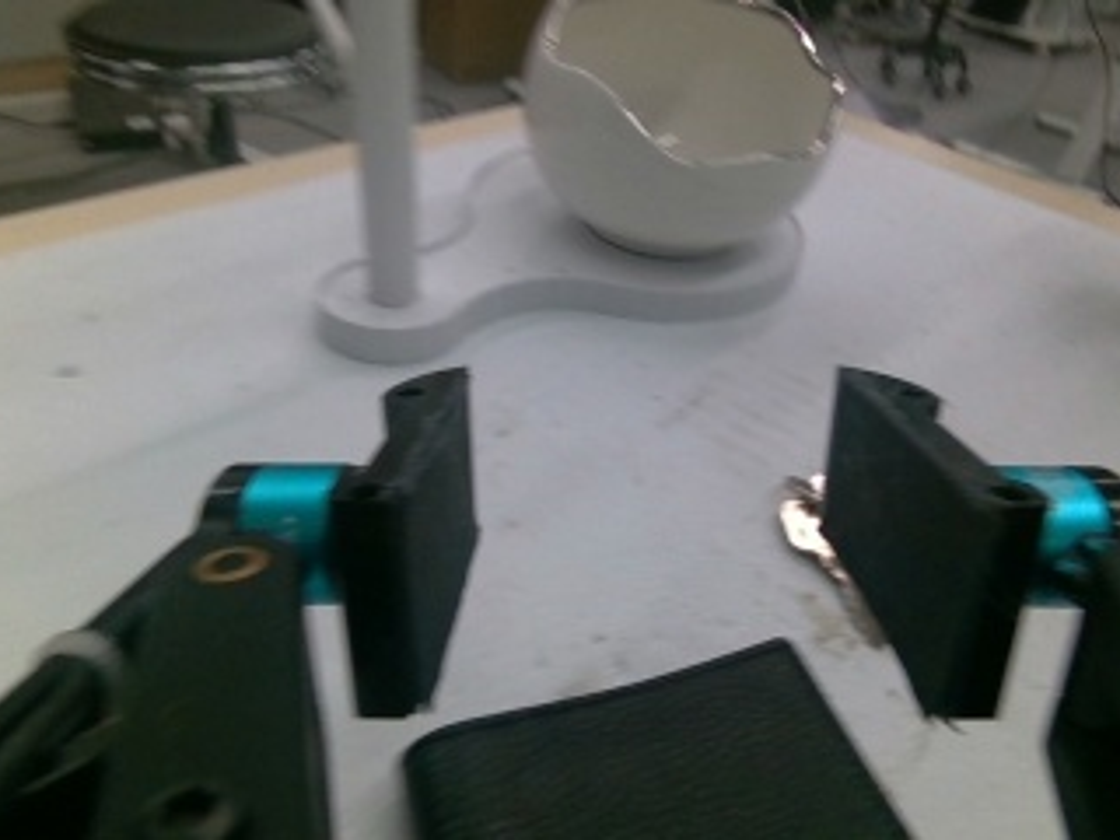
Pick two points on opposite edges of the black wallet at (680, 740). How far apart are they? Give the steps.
Physical size ≈ 9.2 cm
Endpoints: (421, 740), (848, 740)
Size in pixels = 848 − 421 = 427 px
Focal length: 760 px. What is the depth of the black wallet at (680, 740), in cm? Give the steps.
Depth = focal length × physical size ÷ size in pixels = 760 × 9.2 ÷ 427 = 16.4 cm
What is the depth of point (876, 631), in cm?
21.4
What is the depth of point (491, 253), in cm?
32.7
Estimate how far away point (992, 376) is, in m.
0.325
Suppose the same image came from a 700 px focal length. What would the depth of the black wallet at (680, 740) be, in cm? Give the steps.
Depth = focal length × physical size ÷ size in pixels = 700 × 9.2 ÷ 427 = 15.1 cm
